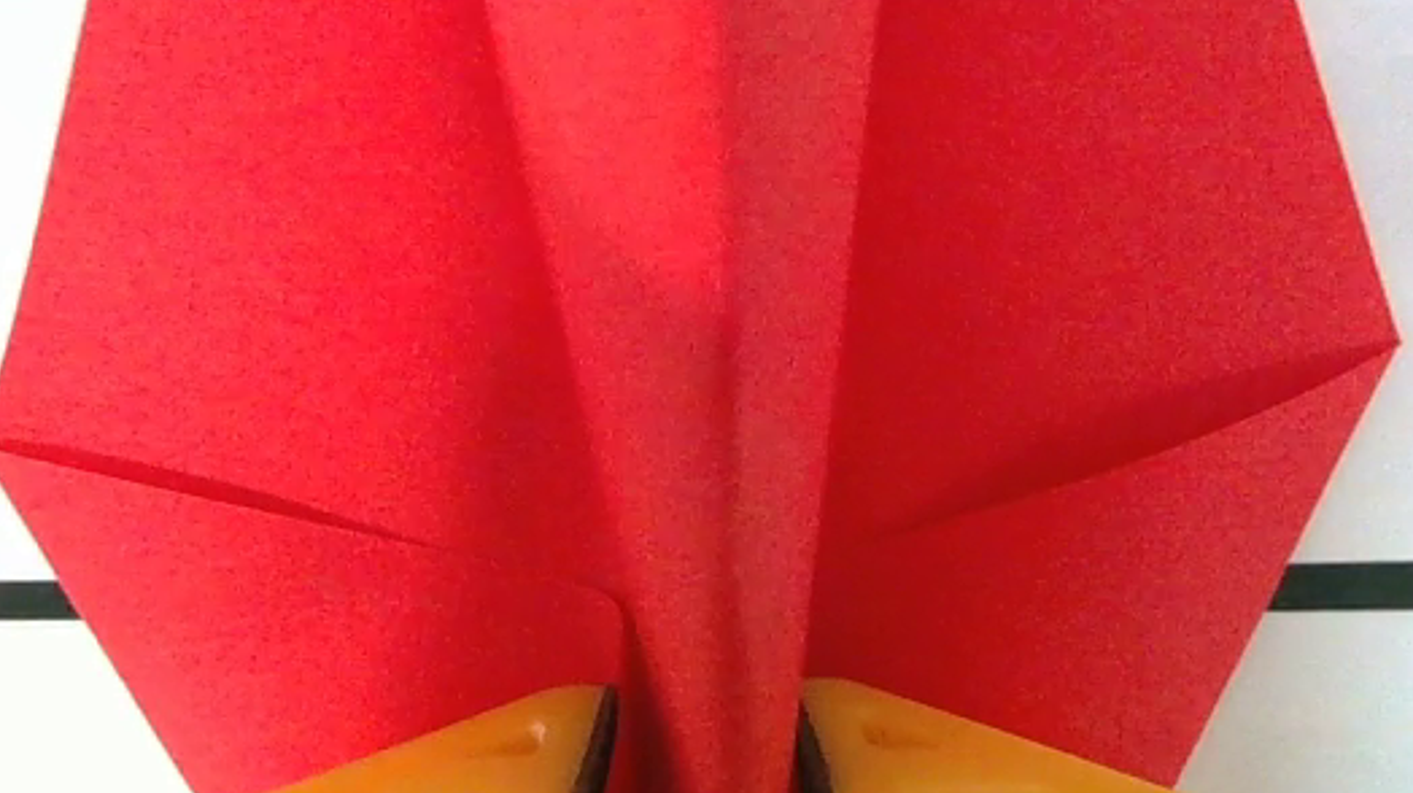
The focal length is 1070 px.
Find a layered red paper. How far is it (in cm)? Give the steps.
Position in the image: (885, 306)
Edges: (14, 331), (1392, 331)
Size in pixels = 1392 - 14 = 1378 px
Real size: about 11.7 cm
Distance from the camera = focal length * real size / size in pixels = 1070 * 11.7 / 1378 = 9.1 cm
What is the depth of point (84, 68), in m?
0.093
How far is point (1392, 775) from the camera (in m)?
0.088
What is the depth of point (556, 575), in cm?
9.0
